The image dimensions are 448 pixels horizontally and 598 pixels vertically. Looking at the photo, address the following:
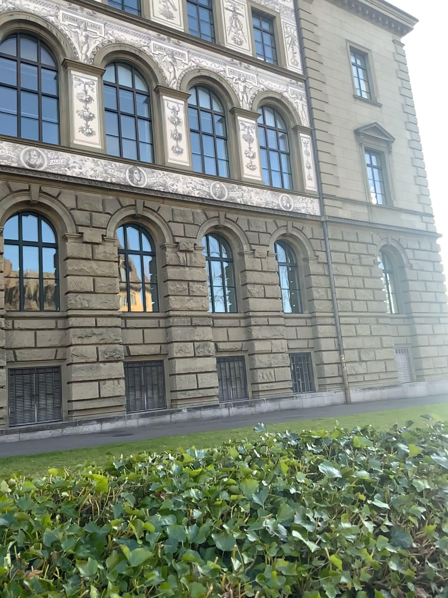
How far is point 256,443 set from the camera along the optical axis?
171 cm

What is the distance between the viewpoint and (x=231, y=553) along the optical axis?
1108mm

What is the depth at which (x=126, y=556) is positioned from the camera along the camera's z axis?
3.32 ft

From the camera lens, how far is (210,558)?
43.0 inches

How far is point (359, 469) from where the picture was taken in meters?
1.62

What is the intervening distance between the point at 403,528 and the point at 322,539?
1.14 ft

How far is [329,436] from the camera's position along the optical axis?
184cm

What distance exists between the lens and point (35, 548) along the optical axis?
1012 mm

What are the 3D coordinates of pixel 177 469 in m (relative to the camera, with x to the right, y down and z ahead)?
(-0.13, 0.51, 1.43)

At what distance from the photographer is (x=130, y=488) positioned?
1337 millimetres

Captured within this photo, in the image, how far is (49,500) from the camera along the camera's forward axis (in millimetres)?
1216

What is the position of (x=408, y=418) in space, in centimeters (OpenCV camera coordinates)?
(86, 58, 231)

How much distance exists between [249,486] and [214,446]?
0.28m

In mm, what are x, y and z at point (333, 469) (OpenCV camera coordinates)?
(346, 552, 1554)
